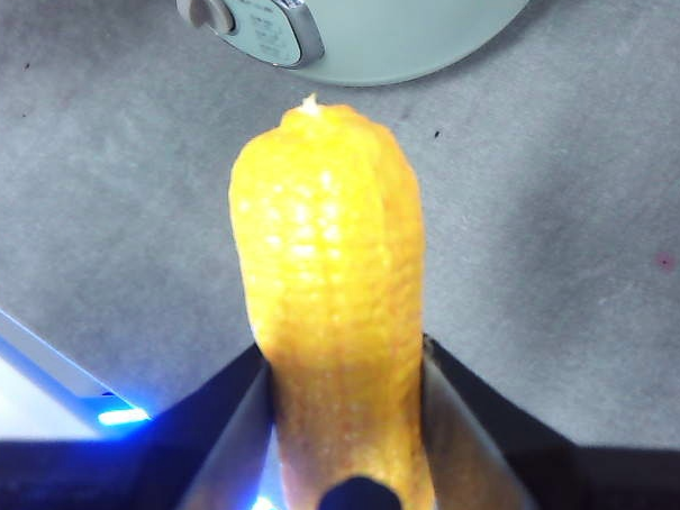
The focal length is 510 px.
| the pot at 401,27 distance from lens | 270 mm |
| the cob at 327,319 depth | 99 mm |
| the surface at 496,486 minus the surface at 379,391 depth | -25 mm |
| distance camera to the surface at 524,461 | 72 mm |
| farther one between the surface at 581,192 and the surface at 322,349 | The surface at 581,192 |
